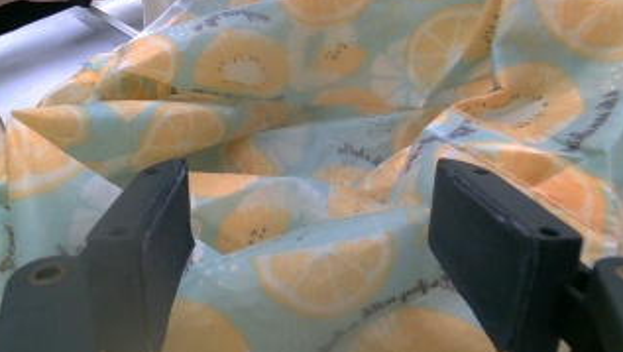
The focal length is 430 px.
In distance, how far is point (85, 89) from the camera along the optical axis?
21.2cm

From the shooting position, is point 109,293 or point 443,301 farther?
point 443,301

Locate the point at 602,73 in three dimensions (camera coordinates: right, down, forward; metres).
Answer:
(0.106, -0.038, 0.164)

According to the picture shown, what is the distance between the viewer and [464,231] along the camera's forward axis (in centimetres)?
8.6

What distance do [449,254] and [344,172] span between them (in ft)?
0.414

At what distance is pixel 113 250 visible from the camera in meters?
0.066

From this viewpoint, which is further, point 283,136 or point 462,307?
point 283,136

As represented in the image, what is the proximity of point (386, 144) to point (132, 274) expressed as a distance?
171 mm

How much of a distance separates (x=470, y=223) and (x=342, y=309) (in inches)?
1.68

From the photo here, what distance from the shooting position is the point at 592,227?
0.430ft

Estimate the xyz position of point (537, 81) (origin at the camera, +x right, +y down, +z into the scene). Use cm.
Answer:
(8.5, -3.6, 16.9)

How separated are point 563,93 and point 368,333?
0.116 metres

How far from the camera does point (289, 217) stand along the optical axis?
166 millimetres

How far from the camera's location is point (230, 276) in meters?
0.105

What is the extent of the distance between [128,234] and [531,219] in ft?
0.217

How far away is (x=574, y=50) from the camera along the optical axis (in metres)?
0.168

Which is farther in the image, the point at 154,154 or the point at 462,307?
the point at 154,154

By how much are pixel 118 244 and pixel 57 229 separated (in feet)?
0.260

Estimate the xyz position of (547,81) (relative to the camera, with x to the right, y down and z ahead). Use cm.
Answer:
(8.8, -3.6, 16.8)

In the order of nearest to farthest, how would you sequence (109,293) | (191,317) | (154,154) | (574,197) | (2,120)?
1. (109,293)
2. (191,317)
3. (574,197)
4. (154,154)
5. (2,120)

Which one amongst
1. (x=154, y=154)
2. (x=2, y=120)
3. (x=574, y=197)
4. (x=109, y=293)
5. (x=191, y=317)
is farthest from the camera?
(x=2, y=120)

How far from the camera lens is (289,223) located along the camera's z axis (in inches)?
6.53

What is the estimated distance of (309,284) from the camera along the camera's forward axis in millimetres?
107
